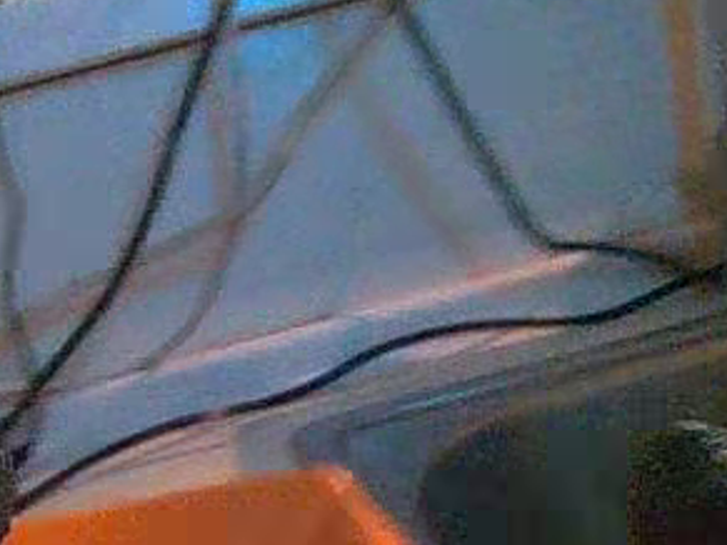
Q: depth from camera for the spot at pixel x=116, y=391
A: 0.544 metres
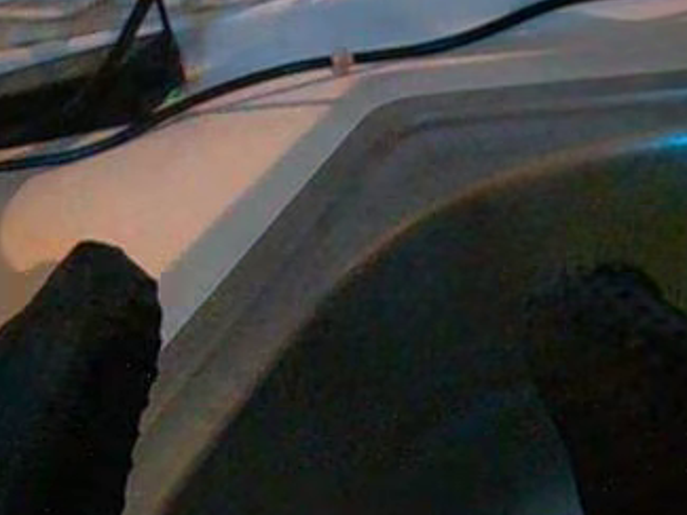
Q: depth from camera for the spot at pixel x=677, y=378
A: 0.080 metres
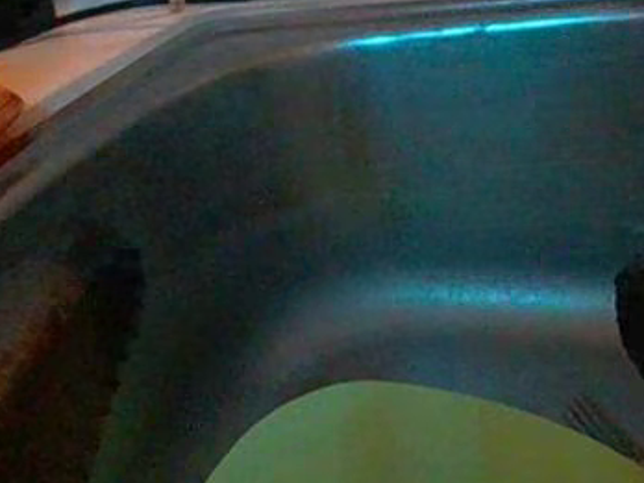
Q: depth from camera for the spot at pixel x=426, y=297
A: 0.409 metres
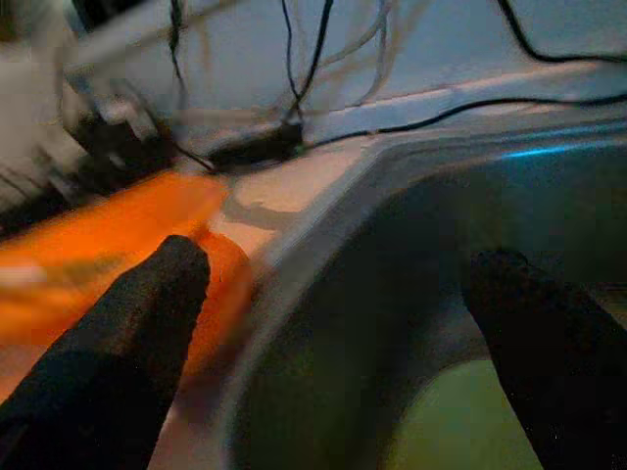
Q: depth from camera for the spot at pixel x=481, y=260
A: 0.096 metres
